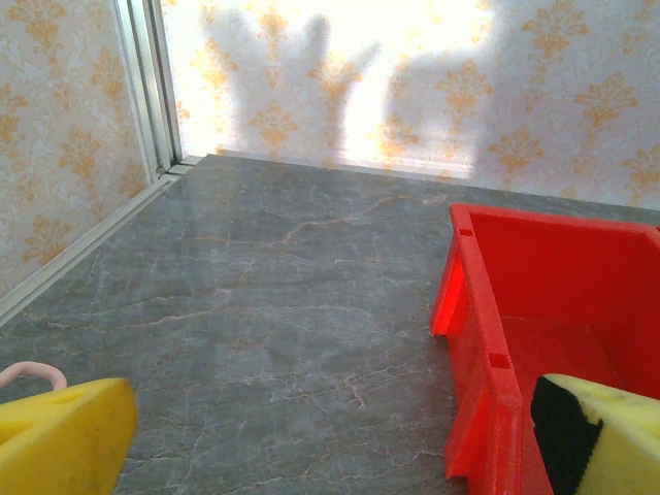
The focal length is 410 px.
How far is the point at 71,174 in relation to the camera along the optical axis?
40.1 cm

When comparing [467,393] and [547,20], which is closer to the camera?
[467,393]

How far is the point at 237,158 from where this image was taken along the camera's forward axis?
1.613 ft

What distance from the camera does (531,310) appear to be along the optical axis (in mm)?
273

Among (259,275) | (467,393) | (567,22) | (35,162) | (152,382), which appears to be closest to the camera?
(467,393)

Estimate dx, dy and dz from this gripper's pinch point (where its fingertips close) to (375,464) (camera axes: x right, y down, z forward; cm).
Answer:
(2.3, 6.8, 9.8)

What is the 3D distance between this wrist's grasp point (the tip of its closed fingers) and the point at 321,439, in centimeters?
12.3

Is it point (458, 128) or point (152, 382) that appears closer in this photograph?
point (152, 382)

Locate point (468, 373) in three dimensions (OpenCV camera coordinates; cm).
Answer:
(7.3, 6.4, 20.6)

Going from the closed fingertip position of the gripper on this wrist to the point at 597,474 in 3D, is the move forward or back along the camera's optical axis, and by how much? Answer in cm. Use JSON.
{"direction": "back", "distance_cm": 2.2}

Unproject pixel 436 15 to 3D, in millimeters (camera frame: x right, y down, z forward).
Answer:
(112, -234, 405)

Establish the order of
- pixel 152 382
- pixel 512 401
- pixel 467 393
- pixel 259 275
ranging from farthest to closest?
pixel 259 275 > pixel 152 382 > pixel 467 393 > pixel 512 401

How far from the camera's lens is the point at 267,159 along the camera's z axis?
1.703 feet

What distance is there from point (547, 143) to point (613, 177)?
0.282 ft

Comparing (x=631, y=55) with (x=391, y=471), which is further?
(x=631, y=55)

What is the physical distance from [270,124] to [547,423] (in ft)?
1.522

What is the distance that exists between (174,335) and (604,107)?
18.33 inches

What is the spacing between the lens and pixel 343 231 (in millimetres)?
364

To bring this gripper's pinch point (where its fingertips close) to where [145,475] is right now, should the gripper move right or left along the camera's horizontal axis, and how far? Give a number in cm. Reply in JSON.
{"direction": "left", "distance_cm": 8.3}

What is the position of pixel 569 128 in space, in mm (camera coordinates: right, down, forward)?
(265, -130, 435)

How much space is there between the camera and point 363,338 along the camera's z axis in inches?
10.19

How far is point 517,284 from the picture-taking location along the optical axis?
0.261 m

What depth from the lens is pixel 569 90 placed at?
0.416 meters

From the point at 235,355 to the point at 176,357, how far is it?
34 millimetres

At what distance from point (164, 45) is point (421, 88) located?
0.298 meters

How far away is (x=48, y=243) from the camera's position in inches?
15.15

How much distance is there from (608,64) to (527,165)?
11.9cm
